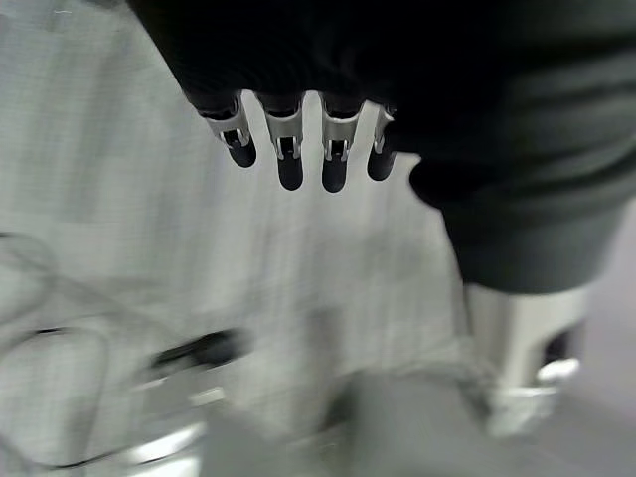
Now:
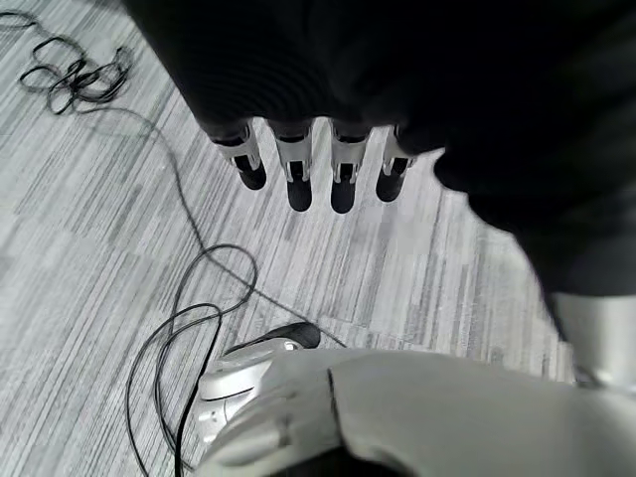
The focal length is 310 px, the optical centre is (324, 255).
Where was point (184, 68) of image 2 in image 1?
on the gripper
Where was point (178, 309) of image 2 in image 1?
out of view
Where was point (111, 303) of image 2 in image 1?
out of view
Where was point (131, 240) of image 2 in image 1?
out of view
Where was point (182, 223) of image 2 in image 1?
out of view
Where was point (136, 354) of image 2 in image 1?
out of view
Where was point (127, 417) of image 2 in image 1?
out of view
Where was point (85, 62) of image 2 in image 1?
out of view
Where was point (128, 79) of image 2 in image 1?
out of view
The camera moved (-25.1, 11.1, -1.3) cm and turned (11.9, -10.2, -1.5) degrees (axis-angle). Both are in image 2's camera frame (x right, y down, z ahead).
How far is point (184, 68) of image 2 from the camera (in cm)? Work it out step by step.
Same point in image 1: it moves with the camera, so can't triangulate
Estimated depth: about 6.8 cm
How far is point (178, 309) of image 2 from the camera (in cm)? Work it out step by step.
Same point in image 1: out of view, so can't triangulate
Estimated depth: about 59.4 cm
